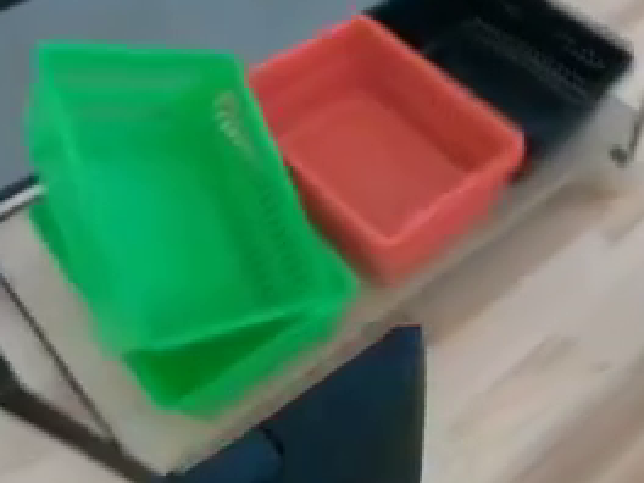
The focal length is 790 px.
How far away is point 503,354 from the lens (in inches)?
19.88

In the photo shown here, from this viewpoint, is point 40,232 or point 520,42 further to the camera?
point 520,42

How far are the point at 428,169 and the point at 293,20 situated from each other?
162.5 cm

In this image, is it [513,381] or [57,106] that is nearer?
[57,106]

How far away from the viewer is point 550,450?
46.7cm

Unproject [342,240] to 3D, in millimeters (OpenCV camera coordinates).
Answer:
(13, -1, 450)

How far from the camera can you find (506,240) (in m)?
0.56

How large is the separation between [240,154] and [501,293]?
19.7 centimetres

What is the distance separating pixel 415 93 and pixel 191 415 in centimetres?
23.7

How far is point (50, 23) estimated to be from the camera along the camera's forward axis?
208.4 cm

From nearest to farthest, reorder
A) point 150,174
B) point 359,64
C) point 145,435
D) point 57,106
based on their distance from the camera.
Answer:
1. point 57,106
2. point 145,435
3. point 150,174
4. point 359,64

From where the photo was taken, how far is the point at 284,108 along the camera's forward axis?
52.4cm

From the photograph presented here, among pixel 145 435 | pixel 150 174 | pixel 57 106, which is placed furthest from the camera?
pixel 150 174

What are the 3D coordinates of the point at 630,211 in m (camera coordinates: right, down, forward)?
(0.231, -0.023, 0.562)

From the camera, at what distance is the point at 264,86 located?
1.652 feet

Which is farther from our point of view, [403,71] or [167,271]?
[403,71]

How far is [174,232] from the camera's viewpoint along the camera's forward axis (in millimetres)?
476

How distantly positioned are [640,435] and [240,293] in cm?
25.8

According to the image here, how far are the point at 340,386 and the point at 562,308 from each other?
0.47 meters

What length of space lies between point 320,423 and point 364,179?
0.45 m

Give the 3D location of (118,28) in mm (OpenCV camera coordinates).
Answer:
(-486, -526, 2064)

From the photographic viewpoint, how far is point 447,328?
1.705ft

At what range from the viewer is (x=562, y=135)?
0.51m
